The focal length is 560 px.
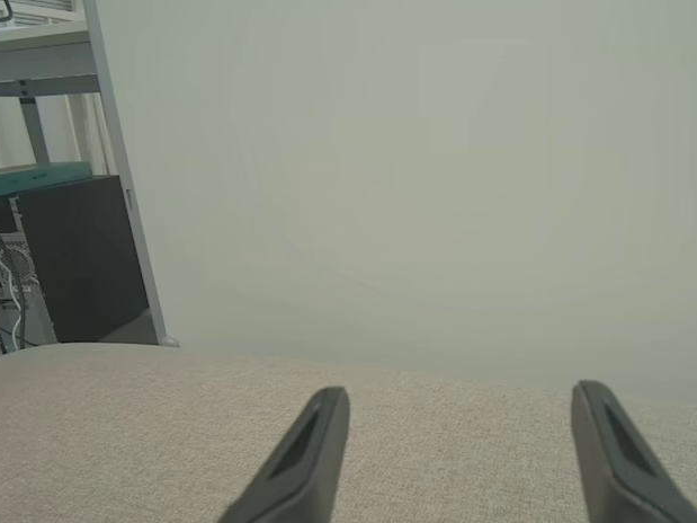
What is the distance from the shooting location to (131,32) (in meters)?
0.936

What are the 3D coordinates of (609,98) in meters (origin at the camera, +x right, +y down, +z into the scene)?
(0.310, -0.196, 0.656)

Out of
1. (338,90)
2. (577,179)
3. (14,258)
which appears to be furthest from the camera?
(14,258)

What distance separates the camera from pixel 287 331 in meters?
0.952

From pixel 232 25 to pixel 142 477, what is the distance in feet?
2.172

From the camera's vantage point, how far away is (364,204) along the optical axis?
2.735ft

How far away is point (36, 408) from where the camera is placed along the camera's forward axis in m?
0.511

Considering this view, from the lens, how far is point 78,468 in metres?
0.406

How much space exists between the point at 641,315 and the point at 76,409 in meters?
0.645

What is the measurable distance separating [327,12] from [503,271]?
40.5cm

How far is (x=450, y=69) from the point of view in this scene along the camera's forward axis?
736 mm

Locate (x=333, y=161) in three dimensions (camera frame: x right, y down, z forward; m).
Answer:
(-0.017, -0.138, 0.840)

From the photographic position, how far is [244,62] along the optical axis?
0.864 m

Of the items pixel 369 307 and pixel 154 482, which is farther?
pixel 369 307

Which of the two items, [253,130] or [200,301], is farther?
[200,301]

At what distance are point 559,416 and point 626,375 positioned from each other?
366 millimetres

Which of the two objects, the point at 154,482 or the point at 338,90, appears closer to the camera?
the point at 154,482

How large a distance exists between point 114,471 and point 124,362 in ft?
0.787

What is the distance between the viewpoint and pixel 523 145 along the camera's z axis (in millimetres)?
714

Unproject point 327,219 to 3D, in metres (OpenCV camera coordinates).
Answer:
(-0.029, -0.059, 0.866)

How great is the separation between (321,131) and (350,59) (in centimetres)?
10.3

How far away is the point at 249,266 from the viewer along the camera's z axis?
0.951 metres

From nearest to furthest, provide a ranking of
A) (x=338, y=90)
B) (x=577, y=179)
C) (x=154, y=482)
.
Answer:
(x=154, y=482) < (x=577, y=179) < (x=338, y=90)
